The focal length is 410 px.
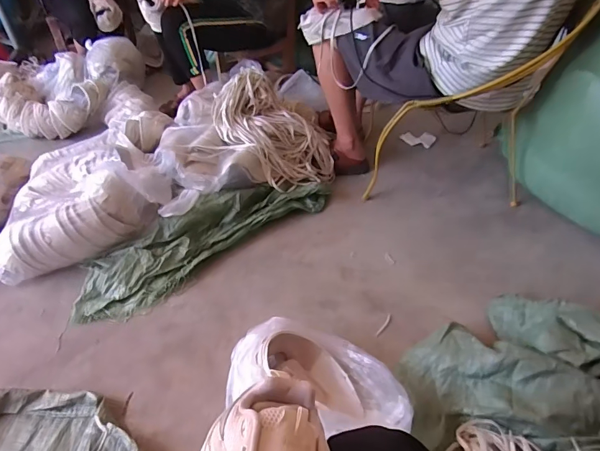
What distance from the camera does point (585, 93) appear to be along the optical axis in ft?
3.426

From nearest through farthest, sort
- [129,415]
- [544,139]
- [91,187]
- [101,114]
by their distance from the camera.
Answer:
1. [129,415]
2. [91,187]
3. [544,139]
4. [101,114]

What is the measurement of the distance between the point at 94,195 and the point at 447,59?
95.8 cm

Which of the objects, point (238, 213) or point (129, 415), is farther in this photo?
point (238, 213)

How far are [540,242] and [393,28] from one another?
28.28 inches

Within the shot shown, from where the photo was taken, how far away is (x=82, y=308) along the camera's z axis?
1.005 meters

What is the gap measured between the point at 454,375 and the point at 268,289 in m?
0.471

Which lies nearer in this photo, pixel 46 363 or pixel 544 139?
pixel 46 363

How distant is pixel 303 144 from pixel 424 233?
482mm

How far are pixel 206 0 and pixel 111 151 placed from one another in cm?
71.8

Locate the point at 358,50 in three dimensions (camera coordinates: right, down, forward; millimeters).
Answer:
(164, -493, 1155)

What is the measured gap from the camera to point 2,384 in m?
0.878

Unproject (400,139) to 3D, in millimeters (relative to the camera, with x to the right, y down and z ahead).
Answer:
(404, -344, 1655)

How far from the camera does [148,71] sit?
2263 millimetres

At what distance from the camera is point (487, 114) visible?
1470mm

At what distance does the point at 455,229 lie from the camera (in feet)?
4.062

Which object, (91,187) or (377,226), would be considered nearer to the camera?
(91,187)

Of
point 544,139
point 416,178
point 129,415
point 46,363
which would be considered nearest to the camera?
point 129,415

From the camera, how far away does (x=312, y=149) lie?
1371 millimetres

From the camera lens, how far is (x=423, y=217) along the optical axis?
1283mm

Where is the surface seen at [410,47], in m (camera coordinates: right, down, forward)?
(0.287, -0.464, 1.076)

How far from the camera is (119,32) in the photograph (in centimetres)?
206.1

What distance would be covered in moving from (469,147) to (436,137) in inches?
5.33
